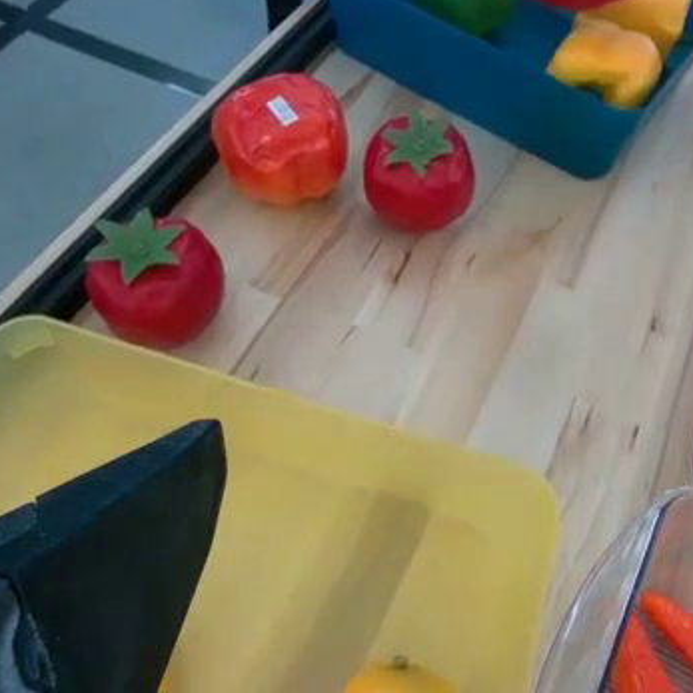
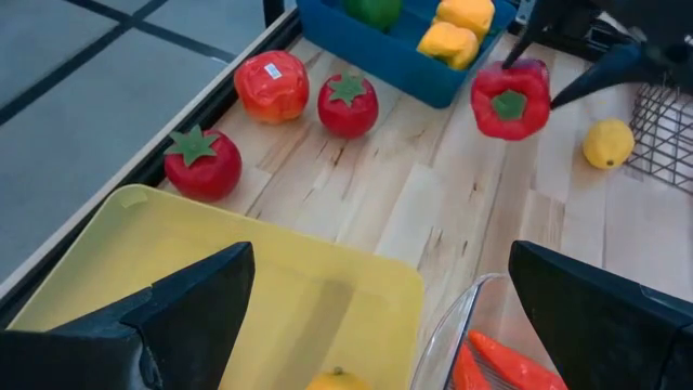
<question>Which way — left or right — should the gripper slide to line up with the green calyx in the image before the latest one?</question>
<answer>Left</answer>
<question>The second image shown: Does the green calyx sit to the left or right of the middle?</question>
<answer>Left</answer>
